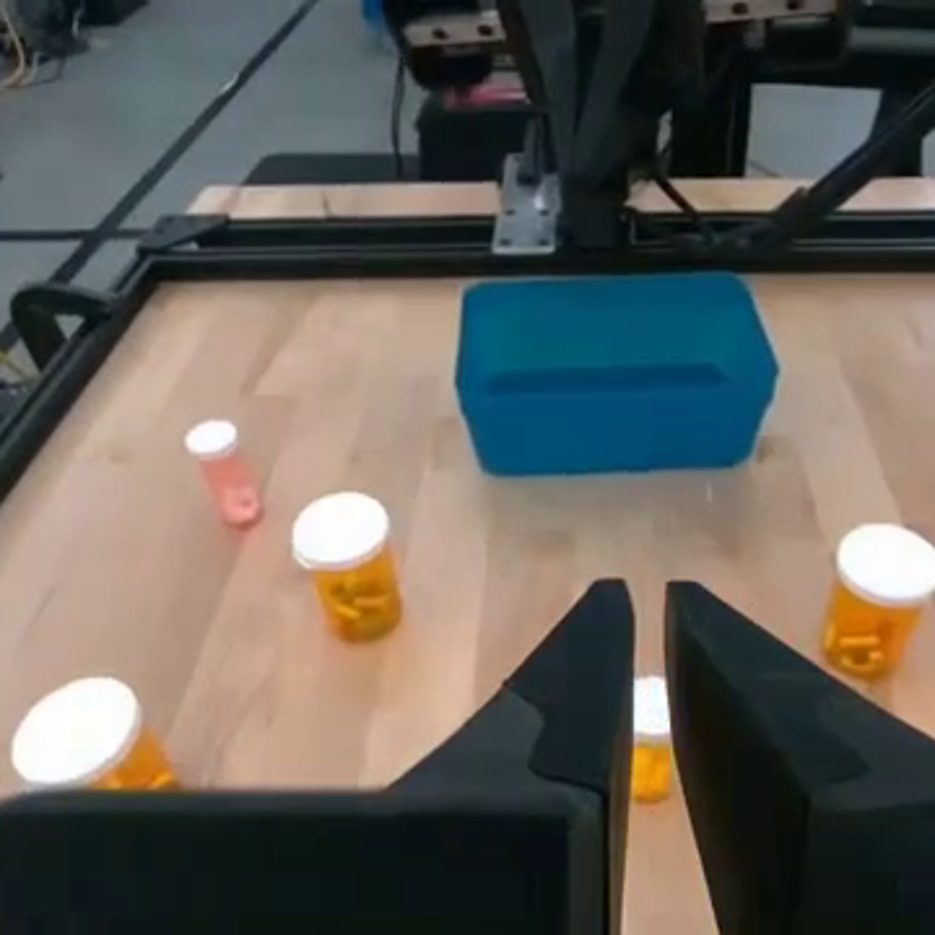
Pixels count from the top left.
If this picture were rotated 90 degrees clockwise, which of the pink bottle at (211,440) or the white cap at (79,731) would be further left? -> the white cap
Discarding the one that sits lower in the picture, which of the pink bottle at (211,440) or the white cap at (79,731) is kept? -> the pink bottle
